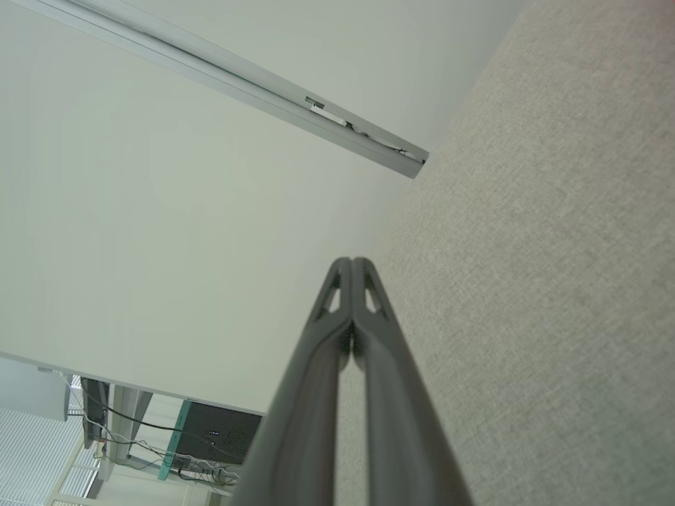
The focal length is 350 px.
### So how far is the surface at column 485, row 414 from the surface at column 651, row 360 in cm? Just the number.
8.4

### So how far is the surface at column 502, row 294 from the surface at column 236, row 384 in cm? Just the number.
106.9

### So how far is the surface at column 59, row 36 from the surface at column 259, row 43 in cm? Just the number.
34.0

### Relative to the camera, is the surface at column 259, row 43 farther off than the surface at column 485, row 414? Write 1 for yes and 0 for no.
1

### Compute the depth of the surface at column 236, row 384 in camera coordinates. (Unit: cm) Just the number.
110.1

